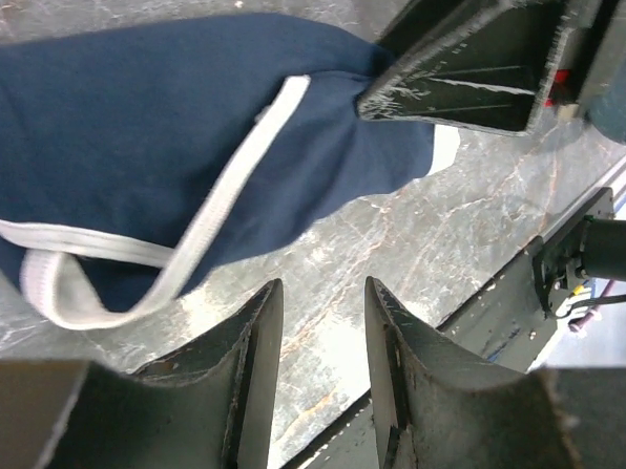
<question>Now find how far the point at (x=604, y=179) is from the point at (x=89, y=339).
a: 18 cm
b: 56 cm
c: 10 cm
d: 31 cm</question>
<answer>b</answer>
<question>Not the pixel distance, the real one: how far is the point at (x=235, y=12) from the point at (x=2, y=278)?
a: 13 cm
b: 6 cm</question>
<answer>a</answer>
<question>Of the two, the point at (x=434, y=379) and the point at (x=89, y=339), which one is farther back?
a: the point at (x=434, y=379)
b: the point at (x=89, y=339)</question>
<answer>b</answer>
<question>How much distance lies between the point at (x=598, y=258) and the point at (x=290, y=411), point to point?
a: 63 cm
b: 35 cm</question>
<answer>b</answer>
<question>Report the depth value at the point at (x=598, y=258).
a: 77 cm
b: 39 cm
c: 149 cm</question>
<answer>b</answer>
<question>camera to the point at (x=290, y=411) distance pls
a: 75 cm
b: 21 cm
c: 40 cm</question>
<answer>b</answer>
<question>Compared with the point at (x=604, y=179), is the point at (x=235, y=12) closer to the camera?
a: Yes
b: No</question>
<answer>a</answer>
